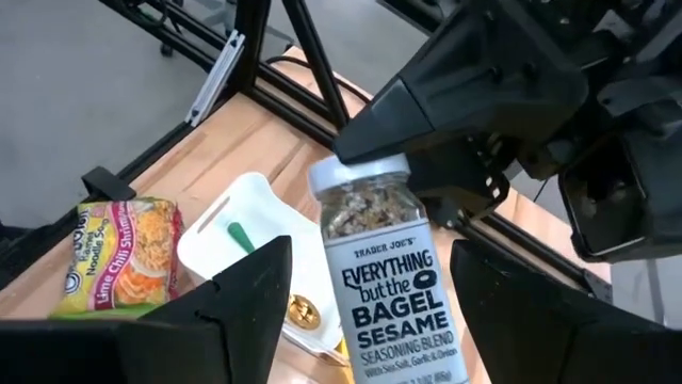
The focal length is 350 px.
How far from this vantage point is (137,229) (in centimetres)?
37.8

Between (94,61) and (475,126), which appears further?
(94,61)

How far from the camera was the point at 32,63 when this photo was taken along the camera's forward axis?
1.39 m

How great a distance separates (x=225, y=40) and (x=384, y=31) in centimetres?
200.7

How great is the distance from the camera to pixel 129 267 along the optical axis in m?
0.36

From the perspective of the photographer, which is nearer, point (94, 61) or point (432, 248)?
point (432, 248)

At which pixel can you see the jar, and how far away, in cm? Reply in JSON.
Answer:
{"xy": [389, 278], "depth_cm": 12.7}

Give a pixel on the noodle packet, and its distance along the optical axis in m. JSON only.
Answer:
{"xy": [117, 256], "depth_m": 0.360}

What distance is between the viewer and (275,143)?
556mm

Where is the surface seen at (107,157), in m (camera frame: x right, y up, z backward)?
(-0.895, 0.137, -1.309)

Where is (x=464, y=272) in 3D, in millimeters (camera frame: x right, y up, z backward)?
(34, -22, -96)

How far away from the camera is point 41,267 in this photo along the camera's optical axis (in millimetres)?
366

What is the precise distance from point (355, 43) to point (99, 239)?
6.848 feet

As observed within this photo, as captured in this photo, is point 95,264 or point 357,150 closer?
point 357,150

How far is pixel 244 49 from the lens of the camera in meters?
0.52

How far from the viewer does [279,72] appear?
614 millimetres

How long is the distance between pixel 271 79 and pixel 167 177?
0.25 meters

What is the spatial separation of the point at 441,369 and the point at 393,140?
8.5 centimetres

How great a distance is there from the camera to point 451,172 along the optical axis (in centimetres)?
18.3
